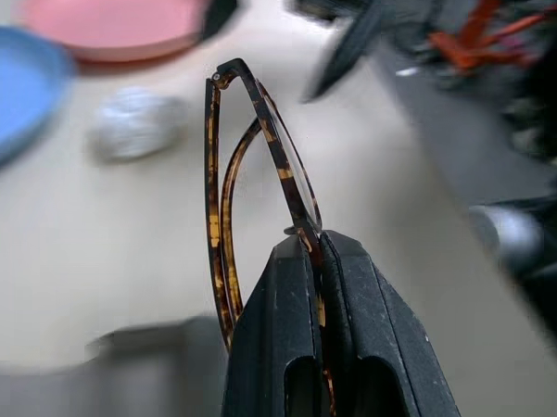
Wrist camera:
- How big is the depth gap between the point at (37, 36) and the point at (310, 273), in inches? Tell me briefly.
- Looks like 9.9 inches.
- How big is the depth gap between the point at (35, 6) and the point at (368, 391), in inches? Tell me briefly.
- Looks like 11.5 inches.
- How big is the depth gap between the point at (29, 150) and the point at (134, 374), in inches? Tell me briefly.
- Looks like 3.7 inches.
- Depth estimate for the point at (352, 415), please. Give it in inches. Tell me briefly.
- 2.4 inches or so.
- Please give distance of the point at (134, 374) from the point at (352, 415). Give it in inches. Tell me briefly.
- Estimated: 5.2 inches.
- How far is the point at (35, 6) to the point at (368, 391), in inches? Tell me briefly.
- ~17.5 inches
